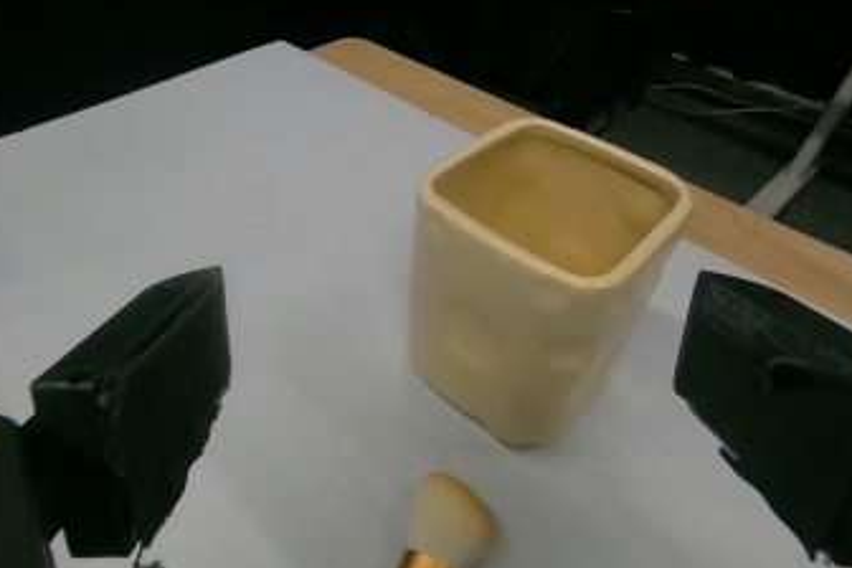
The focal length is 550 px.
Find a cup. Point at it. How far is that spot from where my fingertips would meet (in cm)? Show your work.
Where the fingertips would meet: pixel (440, 305), depth ≈ 11.2 cm
Cup: pixel (538, 275), depth ≈ 17.2 cm
Ahead = object depth - fingertip depth = 17.2 - 11.2 = 6.0 cm
Right of the fingertips ≈ 3.5 cm
Down from the fingertips ≈ -0.6 cm
Total distance = √(ahead² + right² + down²) = √(6.0² + 3.5² + (-0.6)²) = 7.0 cm
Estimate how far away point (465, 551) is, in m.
0.20
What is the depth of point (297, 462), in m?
0.24
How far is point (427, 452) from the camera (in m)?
0.24
